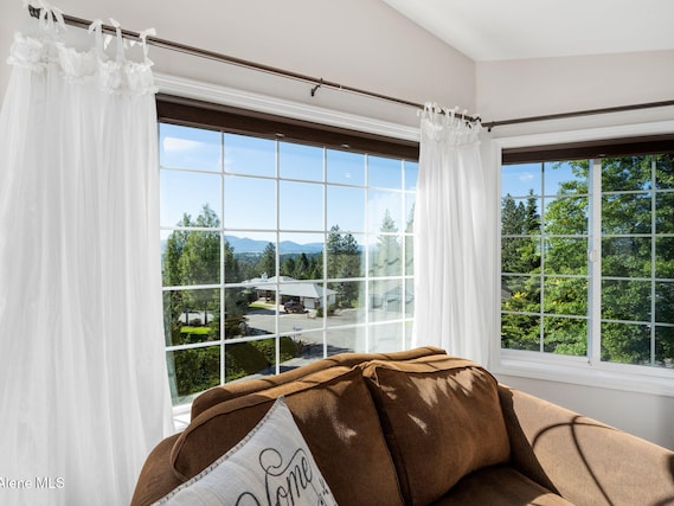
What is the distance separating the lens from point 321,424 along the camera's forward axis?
1.39m

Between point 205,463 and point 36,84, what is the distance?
1.32m

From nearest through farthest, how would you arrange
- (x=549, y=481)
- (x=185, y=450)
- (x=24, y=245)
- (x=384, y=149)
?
(x=185, y=450)
(x=24, y=245)
(x=549, y=481)
(x=384, y=149)

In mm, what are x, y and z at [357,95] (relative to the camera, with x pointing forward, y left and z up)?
(2570, -112, 890)

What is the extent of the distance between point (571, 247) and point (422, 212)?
1.12 metres

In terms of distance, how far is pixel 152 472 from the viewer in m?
1.18

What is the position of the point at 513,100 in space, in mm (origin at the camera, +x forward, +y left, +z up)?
(3190, -1219, 1058)

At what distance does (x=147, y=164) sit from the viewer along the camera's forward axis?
1719 mm

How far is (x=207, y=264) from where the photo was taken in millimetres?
2103

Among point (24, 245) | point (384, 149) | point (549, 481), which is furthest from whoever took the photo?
point (384, 149)

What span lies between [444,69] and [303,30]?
3.84 ft

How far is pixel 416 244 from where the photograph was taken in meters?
2.92

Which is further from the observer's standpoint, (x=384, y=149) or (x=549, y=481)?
(x=384, y=149)

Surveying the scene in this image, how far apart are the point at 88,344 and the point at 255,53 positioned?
4.82 feet

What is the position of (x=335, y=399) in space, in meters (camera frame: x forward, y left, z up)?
(1.49, 0.01, -0.48)

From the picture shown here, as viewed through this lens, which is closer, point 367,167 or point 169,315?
point 169,315

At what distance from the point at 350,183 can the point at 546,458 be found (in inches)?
66.6

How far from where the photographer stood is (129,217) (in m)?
1.66

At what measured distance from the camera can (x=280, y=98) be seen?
2.22m

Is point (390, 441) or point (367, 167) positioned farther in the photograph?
point (367, 167)

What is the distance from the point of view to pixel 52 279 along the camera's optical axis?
57.9 inches

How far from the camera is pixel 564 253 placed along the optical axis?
124 inches

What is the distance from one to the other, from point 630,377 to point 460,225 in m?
1.40
